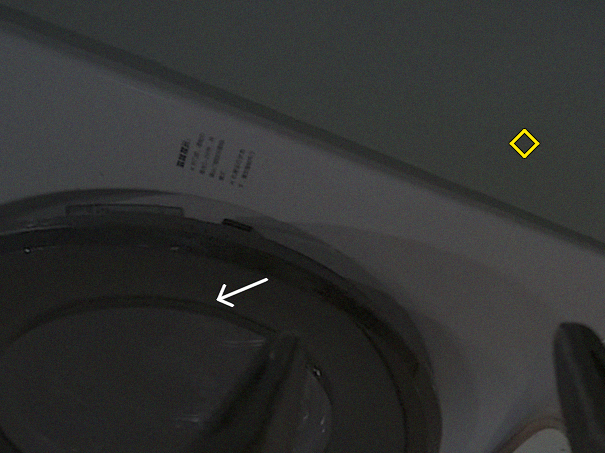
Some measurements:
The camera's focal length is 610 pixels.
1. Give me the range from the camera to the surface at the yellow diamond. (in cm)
approximately 41.5 cm
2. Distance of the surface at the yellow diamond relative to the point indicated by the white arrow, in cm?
approximately 25.1 cm
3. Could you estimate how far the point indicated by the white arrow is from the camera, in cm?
approximately 46.5 cm
